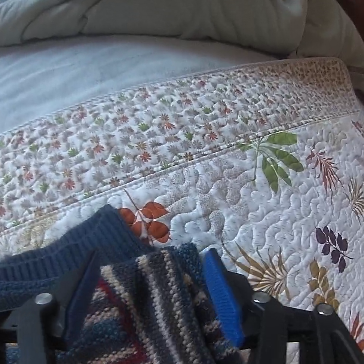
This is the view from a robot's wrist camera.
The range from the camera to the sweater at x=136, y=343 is 0.146 m.
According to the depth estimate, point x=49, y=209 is 0.240 m from the camera.
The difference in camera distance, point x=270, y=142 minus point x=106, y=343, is 0.204 m.
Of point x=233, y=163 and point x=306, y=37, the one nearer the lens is point x=233, y=163.
